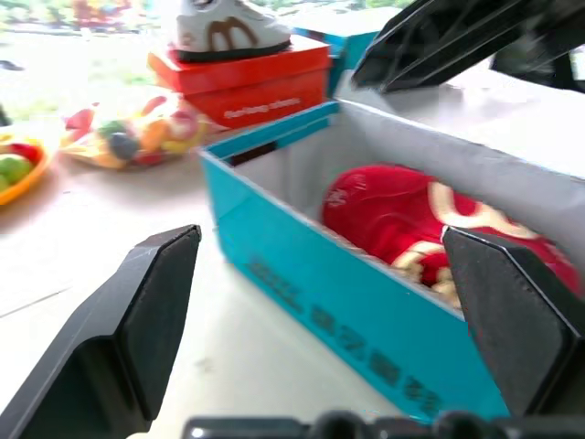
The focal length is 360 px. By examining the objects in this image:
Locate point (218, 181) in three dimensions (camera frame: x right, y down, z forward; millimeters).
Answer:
(-44, -24, 219)

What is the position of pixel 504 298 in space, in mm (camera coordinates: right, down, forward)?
(44, 16, 74)

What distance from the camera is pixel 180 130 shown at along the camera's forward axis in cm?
36.7

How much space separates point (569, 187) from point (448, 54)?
98mm

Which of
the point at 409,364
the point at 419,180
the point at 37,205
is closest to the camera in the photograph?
the point at 409,364

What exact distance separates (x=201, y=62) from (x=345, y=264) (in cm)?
34.1

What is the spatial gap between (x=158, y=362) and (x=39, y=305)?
0.723ft

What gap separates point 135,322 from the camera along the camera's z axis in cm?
6.3

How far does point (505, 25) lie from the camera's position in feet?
0.446

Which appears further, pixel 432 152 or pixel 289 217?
pixel 432 152

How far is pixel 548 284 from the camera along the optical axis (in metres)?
0.068

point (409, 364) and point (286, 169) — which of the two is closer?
point (409, 364)

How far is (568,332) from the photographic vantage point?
0.193 ft

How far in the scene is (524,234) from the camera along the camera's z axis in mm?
196

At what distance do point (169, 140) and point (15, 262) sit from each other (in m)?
0.173

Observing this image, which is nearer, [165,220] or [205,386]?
[205,386]

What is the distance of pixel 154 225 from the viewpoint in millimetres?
295

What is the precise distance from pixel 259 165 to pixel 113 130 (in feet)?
0.623

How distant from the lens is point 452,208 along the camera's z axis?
0.214m

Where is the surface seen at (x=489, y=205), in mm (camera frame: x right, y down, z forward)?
(121, -9, 219)

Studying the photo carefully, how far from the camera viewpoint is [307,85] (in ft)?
1.560

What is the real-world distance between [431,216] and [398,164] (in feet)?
0.203

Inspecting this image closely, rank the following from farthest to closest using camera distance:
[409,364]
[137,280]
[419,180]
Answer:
[419,180], [409,364], [137,280]
